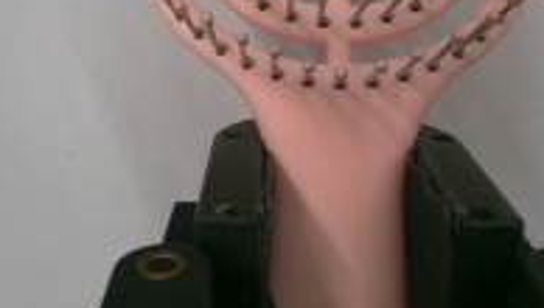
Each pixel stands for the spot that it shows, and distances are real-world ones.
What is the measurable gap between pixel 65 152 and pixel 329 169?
0.09 meters

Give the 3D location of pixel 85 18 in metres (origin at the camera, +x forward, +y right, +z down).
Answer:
(0.161, -0.050, -0.036)

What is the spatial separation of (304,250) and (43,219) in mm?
91

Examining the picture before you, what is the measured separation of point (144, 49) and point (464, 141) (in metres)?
0.08

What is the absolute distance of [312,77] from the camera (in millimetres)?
76

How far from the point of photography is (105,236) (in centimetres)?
14.5

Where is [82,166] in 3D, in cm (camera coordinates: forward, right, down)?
(15.0, -4.7, 0.3)

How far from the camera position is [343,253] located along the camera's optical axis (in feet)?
0.25

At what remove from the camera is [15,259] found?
0.475ft

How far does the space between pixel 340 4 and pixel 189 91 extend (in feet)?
0.27

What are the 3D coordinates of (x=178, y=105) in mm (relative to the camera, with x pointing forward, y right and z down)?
(153, -24, -12)

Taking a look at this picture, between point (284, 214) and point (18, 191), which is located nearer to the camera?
point (284, 214)

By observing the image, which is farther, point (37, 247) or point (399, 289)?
point (37, 247)

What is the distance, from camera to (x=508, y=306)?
0.07 metres

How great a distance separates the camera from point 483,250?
6.6 cm

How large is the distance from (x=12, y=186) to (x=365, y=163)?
0.343ft

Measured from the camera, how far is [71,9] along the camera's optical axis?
0.16 m

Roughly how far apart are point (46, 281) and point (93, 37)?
63 mm

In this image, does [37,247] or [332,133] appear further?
[37,247]

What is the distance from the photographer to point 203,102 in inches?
6.03

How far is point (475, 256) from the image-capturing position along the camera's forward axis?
0.218 feet
